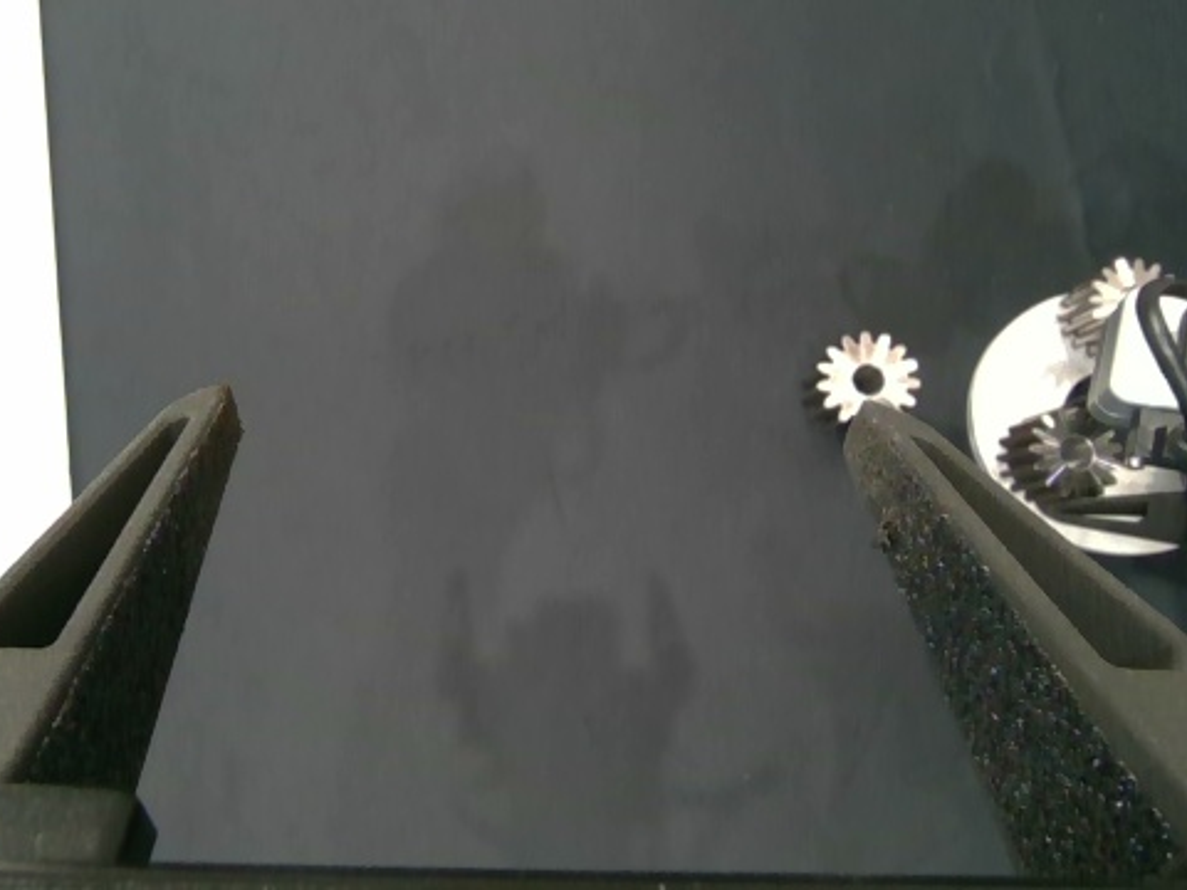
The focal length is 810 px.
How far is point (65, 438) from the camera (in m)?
0.484
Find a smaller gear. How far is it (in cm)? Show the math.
Position in the image: (869, 372)
Endpoints: (816, 385), (915, 363)
Size in the image = √((915 - 816)² + (385 - 363)²) = 101 px
Real size ≈ 4.9 cm
Depth = focal length · real size / size in the image = 810 · 4.9 / 101 = 39.3 cm
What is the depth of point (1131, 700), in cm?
7.3
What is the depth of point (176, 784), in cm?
44.9
